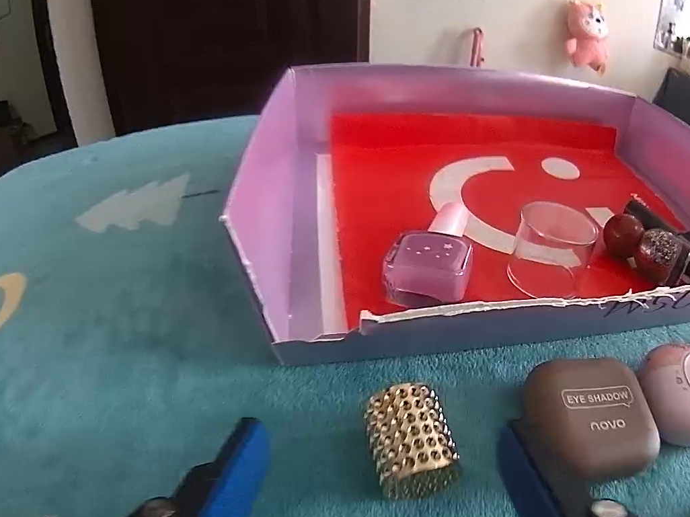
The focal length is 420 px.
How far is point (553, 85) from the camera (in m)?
0.283
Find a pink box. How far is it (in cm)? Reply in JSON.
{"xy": [658, 148], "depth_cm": 27.9}
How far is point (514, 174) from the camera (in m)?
0.280
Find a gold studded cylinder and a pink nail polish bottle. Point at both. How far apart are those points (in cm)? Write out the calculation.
Gold studded cylinder: pixel (415, 455), depth: about 11.2 cm
Pink nail polish bottle: pixel (426, 264), depth: about 16.7 cm
Offset in the image plane: about 6.1 cm
Depth offset = 16.7 - 11.2 = 5.5 cm
Distance = sqrt(offset in the image plane^2 + depth offset^2) = sqrt(6.1^2 + 5.5^2) = 8.2 cm
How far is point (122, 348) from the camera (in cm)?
16.2
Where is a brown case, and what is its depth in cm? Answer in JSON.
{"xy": [587, 413], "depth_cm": 12.5}
